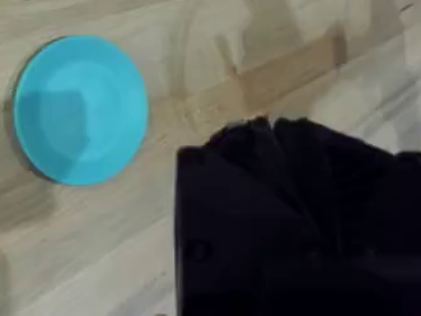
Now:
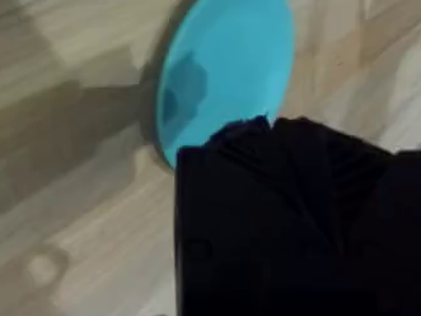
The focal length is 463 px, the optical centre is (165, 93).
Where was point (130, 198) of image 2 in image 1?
[10, 192]
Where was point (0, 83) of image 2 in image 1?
out of view
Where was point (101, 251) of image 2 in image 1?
out of view
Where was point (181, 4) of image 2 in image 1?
[30, 59]
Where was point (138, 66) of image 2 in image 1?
out of view
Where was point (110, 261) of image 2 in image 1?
out of view
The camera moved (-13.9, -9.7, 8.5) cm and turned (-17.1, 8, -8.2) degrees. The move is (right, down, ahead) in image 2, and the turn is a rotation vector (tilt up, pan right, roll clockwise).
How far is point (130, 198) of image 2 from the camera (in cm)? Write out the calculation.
In image 1: (10, 192)
Lens distortion: small
Corrected for the turn = (10, 192) rotated by (17.1, -8, 8.2) degrees = (-67, 25)
Disparity in x = -67 - 130 = -197 px
Pixels from centre = -67 - 165 = -232 px
Depth = (focal length * move right - pixels from centre * move ahead) / disparity = (463 * (-13.9) - (-232) * 8.5) / (-197) = (-6435.7 - (-1972)) / (-197) = -4463.7 / (-197) = 22.7 cm
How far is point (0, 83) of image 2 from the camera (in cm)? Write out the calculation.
In image 1: out of view, so can't triangulate
Depth by eye ~ 15.9 cm
